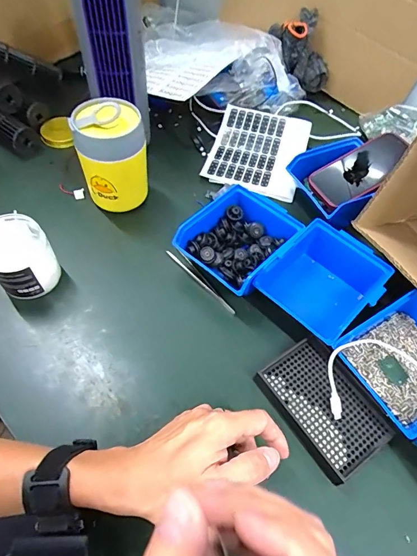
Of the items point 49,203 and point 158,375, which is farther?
point 49,203

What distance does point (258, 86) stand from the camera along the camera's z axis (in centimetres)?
69.3

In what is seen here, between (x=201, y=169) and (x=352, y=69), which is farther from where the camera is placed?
(x=352, y=69)

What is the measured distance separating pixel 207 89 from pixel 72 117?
12.13 inches

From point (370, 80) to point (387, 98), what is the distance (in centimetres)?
5.0

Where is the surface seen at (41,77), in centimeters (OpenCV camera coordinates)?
(-32.8, -39.0, 71.1)

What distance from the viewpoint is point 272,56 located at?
0.638 meters

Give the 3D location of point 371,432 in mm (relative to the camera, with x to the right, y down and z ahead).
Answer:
(173, 166, 376)

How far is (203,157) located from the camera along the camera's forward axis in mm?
637

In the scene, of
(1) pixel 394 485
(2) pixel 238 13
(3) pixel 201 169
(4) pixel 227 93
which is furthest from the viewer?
(2) pixel 238 13

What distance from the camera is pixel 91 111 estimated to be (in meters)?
0.477

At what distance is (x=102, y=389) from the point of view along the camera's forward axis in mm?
398

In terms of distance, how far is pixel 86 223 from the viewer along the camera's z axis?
1.842 ft

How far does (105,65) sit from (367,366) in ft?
1.755

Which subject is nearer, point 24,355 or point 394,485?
point 394,485

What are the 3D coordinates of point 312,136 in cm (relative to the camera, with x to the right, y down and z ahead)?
(18.9, -25.7, 66.9)

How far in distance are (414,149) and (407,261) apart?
5.09 inches

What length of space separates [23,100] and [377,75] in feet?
2.231

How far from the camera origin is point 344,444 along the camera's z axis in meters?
0.368

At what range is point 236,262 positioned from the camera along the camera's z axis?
48.9 centimetres

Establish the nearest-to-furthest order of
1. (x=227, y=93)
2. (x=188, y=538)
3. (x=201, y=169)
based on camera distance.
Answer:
(x=188, y=538) → (x=201, y=169) → (x=227, y=93)

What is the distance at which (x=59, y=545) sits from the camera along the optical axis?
26.4cm

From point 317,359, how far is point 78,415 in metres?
0.280
